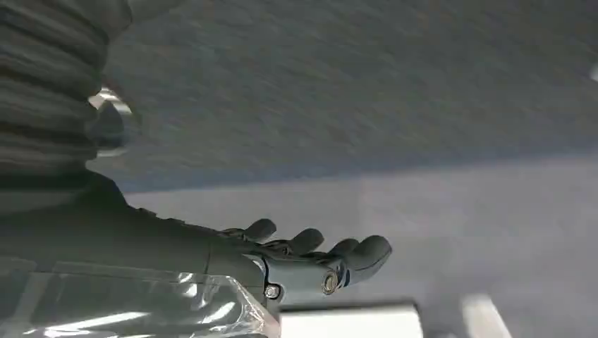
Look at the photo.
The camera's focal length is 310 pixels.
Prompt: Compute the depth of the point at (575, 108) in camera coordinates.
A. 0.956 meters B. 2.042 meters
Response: A

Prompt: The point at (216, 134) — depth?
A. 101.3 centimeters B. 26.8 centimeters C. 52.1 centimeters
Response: A

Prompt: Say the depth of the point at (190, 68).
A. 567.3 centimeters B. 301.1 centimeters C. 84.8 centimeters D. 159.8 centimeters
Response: C

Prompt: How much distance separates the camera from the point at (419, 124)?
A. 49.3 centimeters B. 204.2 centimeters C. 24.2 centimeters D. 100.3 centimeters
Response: D

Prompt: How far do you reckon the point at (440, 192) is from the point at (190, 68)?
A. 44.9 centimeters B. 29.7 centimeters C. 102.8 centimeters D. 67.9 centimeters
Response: C

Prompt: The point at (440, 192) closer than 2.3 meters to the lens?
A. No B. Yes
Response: B

